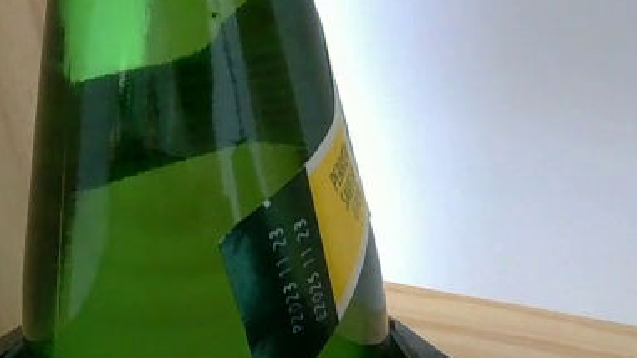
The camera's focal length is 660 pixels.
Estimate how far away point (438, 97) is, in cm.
31.7
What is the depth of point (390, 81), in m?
0.325
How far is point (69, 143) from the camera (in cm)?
9.1
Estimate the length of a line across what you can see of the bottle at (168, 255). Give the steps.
Actual size ≈ 5.8 cm
Edges: (25, 255), (377, 255)
Size in the image = 377 - 25 = 352 px
